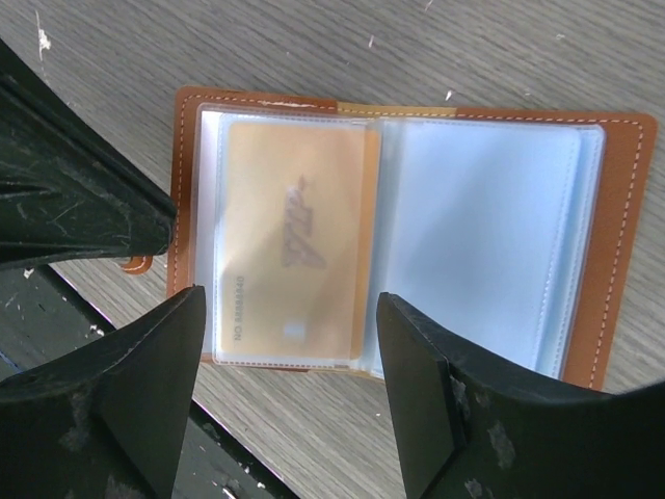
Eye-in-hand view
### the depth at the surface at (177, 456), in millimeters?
118 millimeters

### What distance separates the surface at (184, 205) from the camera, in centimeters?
17 centimeters

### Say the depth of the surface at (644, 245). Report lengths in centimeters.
15 centimeters

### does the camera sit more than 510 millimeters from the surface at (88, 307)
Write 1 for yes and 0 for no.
0

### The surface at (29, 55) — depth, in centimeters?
21 centimeters

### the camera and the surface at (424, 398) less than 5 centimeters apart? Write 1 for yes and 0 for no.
0

